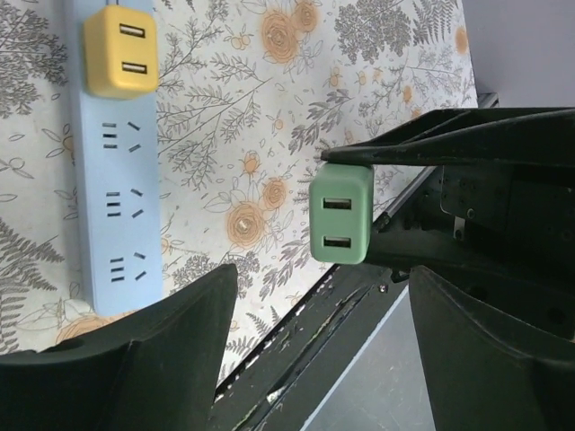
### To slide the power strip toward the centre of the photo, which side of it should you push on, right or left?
Left.

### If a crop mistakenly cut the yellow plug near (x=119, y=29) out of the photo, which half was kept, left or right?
Right.

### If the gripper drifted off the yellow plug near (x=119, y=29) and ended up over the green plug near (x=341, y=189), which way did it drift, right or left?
Right.

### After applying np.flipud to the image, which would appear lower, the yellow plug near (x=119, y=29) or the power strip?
The yellow plug.

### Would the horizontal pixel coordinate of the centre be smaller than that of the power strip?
No.

